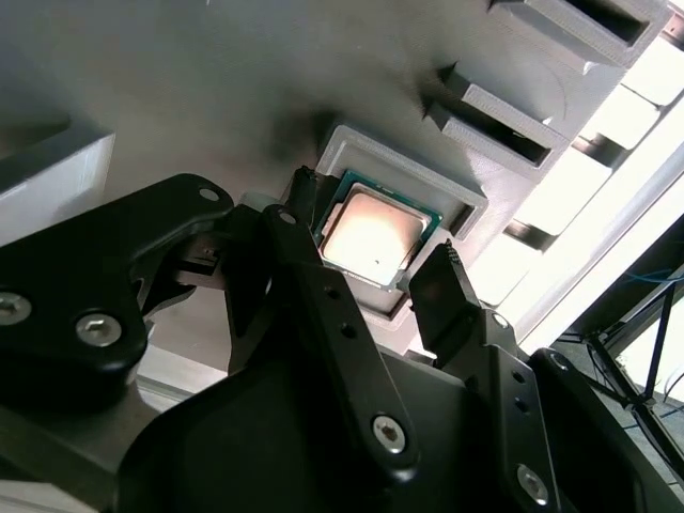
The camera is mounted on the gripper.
How far away from the viewer does the point at (531, 92) sit? -> about 135 mm
How far away does the point at (19, 33) sit from the point where this was shot? -> about 130 mm
Say whether the point at (254, 468) sits closer to the lens than the point at (288, 175) does. Reply YES or NO. -> YES
what is distance of the point at (457, 99) to the camera -> about 134 mm
If you stretched a string from the point at (19, 33) straight to the point at (222, 358), how long would it be? -> about 145 mm
